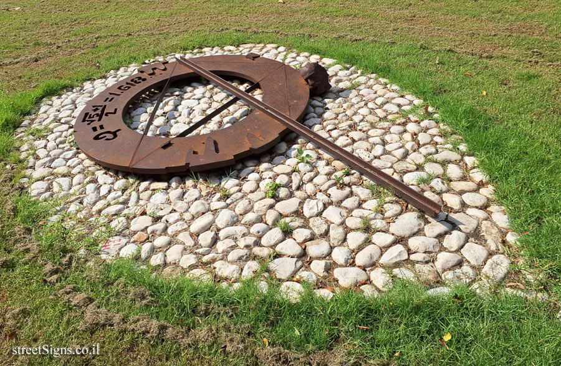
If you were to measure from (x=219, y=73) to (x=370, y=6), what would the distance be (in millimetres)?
3920

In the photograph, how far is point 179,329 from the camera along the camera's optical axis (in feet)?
7.12

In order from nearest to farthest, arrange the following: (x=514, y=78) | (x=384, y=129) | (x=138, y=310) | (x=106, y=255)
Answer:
1. (x=138, y=310)
2. (x=106, y=255)
3. (x=384, y=129)
4. (x=514, y=78)

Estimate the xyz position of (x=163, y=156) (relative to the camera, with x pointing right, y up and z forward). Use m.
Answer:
(-1.02, 0.23, 3.32)

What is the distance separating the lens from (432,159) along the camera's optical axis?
10.4ft

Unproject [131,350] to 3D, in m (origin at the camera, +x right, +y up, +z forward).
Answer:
(-0.83, -0.93, 2.10)

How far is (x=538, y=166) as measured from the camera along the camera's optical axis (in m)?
2.98

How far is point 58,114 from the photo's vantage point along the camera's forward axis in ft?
14.6

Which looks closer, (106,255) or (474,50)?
(106,255)

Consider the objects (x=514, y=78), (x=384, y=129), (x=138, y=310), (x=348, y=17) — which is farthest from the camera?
(x=348, y=17)

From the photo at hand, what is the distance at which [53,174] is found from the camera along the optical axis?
350 cm

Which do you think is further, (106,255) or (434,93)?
(434,93)

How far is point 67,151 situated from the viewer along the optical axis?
3.78 meters

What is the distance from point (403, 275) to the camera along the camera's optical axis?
2.32 metres

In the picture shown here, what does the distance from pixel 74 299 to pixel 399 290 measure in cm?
199

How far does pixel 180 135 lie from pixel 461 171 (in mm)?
2499

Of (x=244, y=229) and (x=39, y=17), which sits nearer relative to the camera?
(x=244, y=229)

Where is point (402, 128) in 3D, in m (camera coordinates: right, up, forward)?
(1.16, 0.52, 3.59)

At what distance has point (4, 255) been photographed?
273 centimetres

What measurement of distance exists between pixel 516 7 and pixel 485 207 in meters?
5.41

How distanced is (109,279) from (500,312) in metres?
2.36

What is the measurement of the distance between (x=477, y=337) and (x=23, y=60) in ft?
23.2

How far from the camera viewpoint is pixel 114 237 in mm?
2816
